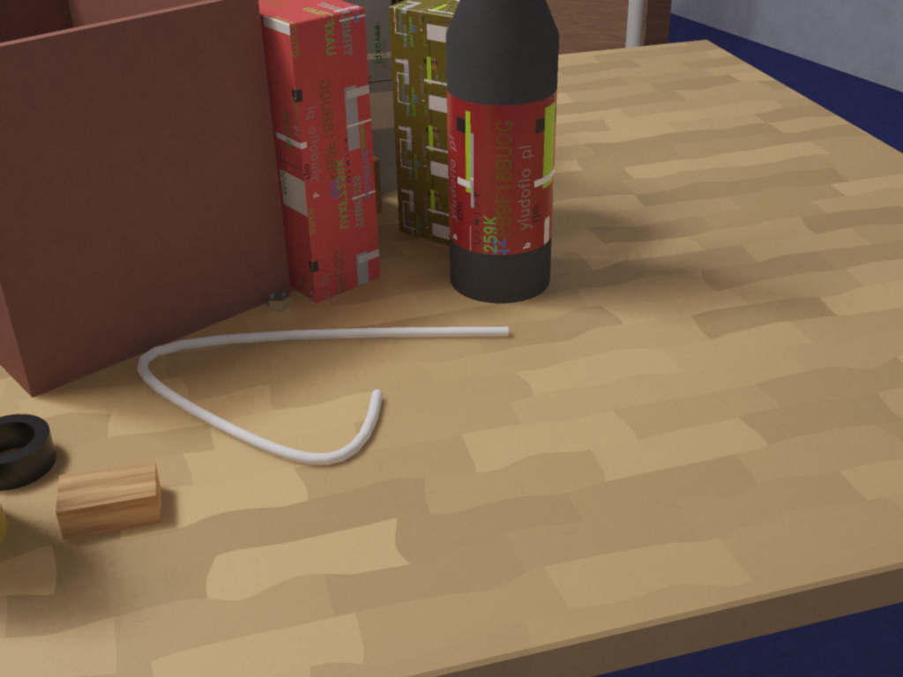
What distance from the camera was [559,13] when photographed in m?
2.036

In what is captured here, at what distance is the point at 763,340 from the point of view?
2.359 feet

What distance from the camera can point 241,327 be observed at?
0.745m

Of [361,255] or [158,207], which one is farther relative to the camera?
[361,255]

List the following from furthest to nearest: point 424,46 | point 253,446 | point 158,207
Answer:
point 424,46 > point 158,207 > point 253,446

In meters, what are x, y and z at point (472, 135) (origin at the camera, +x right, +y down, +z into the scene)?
(0.014, -0.137, 0.706)

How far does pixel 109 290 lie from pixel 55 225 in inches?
2.36

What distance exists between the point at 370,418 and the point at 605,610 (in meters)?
0.196

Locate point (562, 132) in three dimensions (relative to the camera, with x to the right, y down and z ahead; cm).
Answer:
(11.2, -20.8, 105.9)

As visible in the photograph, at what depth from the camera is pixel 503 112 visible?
2.268 feet

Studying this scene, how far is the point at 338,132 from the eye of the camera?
72.3 cm

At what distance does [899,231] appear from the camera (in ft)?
2.815

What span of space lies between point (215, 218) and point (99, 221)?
3.29 inches

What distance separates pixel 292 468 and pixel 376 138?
0.391 meters

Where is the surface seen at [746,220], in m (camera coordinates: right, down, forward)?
(0.247, -0.099, 0.879)

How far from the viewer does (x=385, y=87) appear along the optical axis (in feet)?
2.919

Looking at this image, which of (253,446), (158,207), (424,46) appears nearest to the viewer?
(253,446)

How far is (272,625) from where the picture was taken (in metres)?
0.507

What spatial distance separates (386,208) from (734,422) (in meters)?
0.391

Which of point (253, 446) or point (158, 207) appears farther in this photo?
point (158, 207)

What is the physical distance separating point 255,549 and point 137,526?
70 millimetres

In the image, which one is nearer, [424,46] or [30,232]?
[30,232]

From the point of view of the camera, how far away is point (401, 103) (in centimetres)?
80.9
